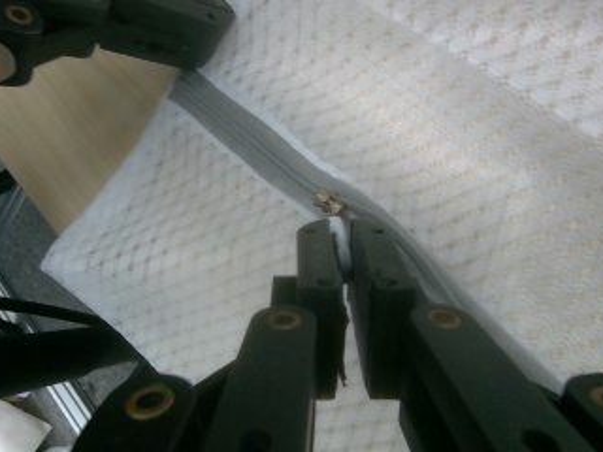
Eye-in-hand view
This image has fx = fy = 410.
Input: slider visible? Format: JSON
Output: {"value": true}
